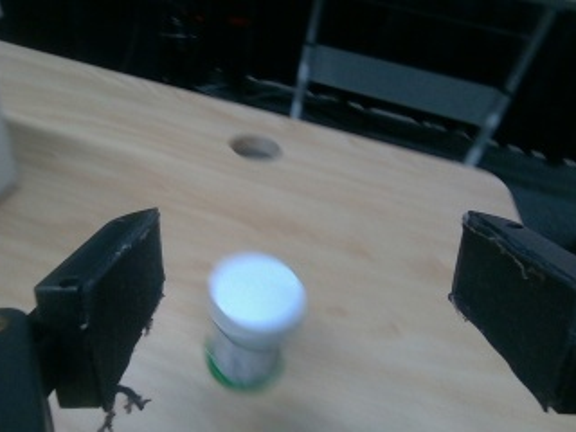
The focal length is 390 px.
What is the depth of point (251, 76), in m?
1.686
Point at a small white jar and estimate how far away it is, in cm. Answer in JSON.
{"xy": [258, 297], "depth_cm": 16.6}
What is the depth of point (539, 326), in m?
0.070
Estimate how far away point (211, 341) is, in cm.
19.3
